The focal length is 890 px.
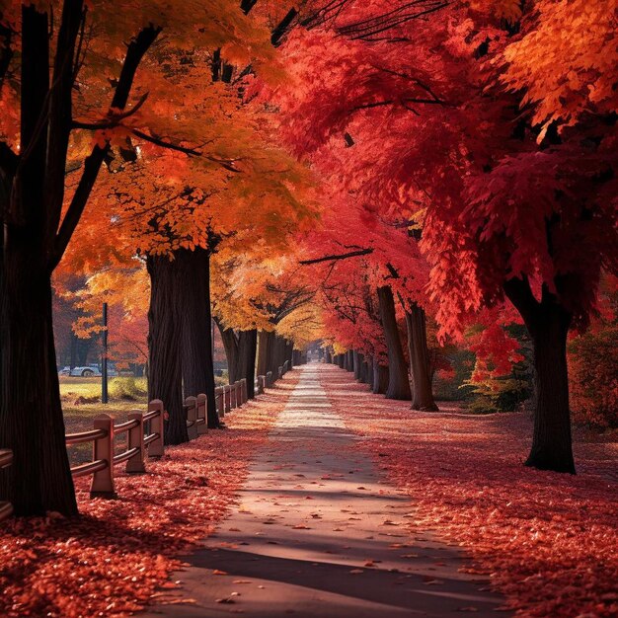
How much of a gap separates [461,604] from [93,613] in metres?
2.69

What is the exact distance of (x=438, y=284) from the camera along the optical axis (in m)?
16.4

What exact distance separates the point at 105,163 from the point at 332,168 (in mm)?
5387

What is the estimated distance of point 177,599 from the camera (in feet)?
21.9

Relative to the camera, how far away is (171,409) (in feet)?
66.7

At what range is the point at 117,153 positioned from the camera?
64.9 ft

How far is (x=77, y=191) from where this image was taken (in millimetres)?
10305

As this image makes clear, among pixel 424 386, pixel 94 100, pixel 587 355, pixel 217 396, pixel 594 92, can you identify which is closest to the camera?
pixel 594 92

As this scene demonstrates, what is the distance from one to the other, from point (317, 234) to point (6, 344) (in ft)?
62.0

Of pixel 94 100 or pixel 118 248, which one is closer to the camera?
pixel 94 100

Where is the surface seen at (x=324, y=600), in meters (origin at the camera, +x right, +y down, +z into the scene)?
(0.11, 2.19, 6.65)

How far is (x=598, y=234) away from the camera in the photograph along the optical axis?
1432 cm

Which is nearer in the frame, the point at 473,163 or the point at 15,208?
the point at 15,208

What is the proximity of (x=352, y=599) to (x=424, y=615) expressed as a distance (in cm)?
64

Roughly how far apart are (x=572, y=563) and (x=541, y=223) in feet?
21.0

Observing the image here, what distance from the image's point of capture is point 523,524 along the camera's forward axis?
9.90 metres

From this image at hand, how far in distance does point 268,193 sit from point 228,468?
5830mm

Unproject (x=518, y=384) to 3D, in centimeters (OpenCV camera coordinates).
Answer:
(825, 297, 3481)

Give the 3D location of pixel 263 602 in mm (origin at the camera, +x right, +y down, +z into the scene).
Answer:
(-342, 2186, 6590)

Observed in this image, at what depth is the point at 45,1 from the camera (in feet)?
30.4

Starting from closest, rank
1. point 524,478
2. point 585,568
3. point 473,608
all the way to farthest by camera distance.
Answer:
point 473,608 < point 585,568 < point 524,478

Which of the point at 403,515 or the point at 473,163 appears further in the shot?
the point at 473,163

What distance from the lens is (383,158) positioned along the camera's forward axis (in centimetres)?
1574
